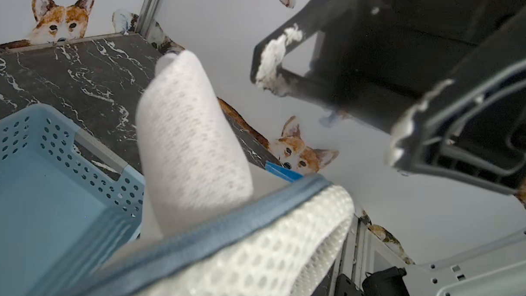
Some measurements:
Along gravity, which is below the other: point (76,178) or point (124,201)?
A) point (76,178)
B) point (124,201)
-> A) point (76,178)
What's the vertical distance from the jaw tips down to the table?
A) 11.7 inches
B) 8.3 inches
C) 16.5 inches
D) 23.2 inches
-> A) 11.7 inches
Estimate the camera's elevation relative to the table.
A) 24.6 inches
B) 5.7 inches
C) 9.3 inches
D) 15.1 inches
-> D) 15.1 inches
